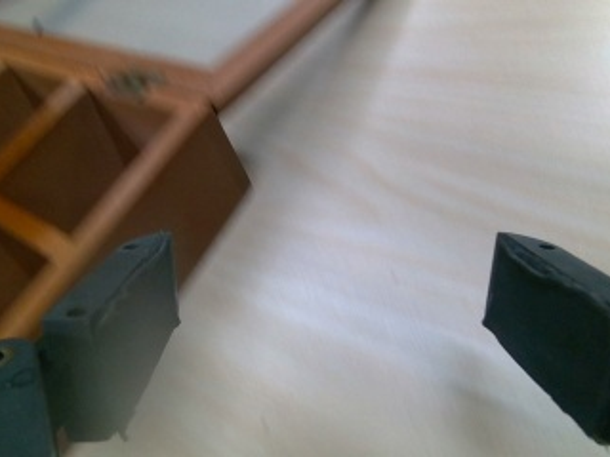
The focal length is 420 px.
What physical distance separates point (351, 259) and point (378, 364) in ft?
0.131

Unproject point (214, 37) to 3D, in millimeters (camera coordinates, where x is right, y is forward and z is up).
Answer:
(-56, 255, 119)

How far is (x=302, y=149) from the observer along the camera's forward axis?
0.193 m

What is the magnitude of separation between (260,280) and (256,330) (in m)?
0.020

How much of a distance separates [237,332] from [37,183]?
0.098 meters

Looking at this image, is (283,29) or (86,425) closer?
(86,425)

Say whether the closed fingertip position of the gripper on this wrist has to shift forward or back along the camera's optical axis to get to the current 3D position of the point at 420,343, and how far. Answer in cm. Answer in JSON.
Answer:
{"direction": "forward", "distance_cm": 2.6}

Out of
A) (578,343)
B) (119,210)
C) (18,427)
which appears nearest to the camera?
(18,427)

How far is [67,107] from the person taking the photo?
16.1 centimetres

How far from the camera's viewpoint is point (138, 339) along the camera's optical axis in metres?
0.076

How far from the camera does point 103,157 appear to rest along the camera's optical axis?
0.181 m

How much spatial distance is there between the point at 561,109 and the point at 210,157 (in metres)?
0.145

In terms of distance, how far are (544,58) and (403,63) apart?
0.063 meters

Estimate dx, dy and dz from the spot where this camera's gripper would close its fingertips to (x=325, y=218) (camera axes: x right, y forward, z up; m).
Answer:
(0.002, 0.059, 0.011)

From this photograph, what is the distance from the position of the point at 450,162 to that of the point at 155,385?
0.145m

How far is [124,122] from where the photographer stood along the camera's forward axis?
0.582 feet

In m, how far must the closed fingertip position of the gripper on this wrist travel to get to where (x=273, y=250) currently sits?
0.060

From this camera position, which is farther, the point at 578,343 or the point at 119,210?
the point at 119,210

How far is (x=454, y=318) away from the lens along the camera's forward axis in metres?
0.141

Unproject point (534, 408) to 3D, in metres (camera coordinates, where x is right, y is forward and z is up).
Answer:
(0.068, 0.123, -0.053)

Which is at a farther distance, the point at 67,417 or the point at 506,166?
the point at 506,166

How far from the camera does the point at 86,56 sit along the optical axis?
179mm

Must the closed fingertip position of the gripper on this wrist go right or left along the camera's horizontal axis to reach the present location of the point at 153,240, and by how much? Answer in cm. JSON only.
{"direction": "left", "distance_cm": 3.9}

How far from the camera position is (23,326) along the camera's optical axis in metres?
0.092

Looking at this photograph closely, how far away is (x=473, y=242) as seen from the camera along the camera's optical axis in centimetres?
15.3

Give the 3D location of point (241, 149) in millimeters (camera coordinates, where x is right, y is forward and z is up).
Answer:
(-31, 202, 39)

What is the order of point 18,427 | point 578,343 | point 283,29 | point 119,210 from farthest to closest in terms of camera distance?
point 283,29 > point 119,210 > point 578,343 > point 18,427
